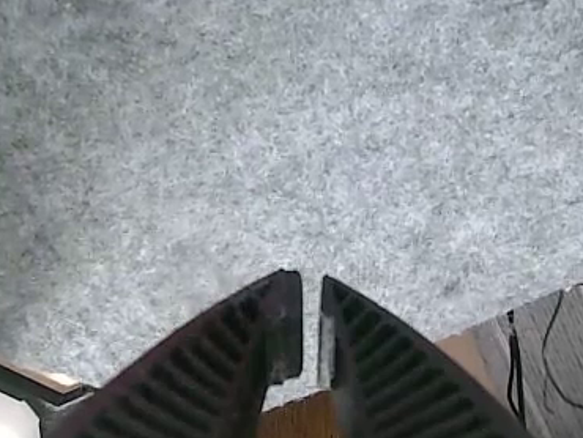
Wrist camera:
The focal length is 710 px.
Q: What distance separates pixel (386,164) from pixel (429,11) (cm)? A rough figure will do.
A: 5 cm
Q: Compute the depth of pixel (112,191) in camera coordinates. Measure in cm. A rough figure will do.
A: 23 cm
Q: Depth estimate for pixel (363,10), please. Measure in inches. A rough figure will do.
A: 8 in
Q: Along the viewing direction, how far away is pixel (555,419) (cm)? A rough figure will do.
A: 120 cm
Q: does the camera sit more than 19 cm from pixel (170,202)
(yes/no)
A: yes
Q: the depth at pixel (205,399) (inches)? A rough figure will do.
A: 4 in
